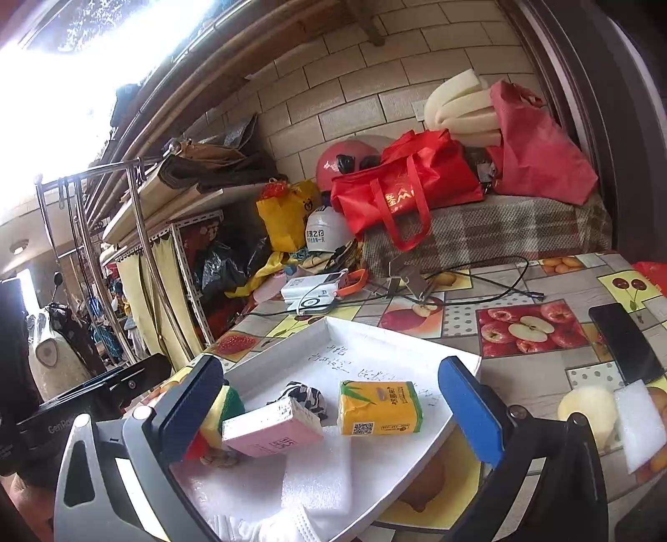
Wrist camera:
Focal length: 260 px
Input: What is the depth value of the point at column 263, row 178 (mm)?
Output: approximately 977 mm
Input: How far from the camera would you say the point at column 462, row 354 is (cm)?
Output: approximately 22.8 cm
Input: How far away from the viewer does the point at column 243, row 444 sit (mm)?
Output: approximately 173 mm
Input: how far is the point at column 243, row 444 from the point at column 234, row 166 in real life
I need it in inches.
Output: approximately 39.9 in
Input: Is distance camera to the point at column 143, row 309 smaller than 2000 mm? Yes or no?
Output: yes
